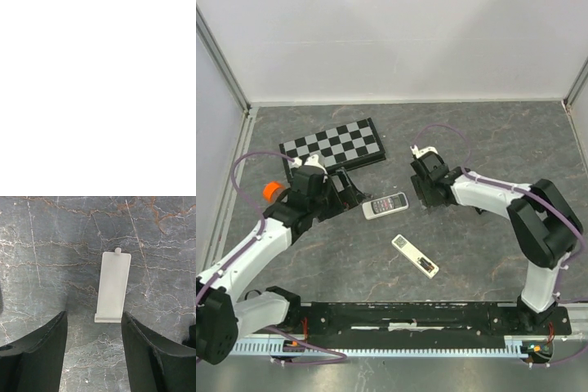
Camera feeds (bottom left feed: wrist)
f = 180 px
The width across the white battery cover at [113, 287] works out to 24 mm.
The photo places the white battery cover at [113, 287] at a depth of 152 mm.
At full length, the white battery cover at [113, 287] measures close to 67 mm.
